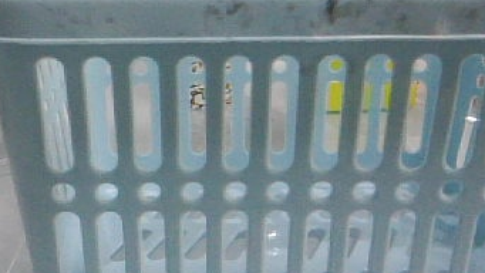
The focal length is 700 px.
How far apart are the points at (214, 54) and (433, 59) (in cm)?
8.8
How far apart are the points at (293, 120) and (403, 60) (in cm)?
5.0
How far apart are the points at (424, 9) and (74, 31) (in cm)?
12.8
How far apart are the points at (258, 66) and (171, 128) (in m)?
0.046
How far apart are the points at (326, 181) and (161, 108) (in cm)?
7.9
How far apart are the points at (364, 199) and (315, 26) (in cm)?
9.3
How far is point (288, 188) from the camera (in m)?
0.310
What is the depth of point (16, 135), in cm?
30.4
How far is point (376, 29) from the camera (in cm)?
25.7
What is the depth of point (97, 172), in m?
0.306
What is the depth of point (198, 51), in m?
0.280
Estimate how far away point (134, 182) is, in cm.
30.8
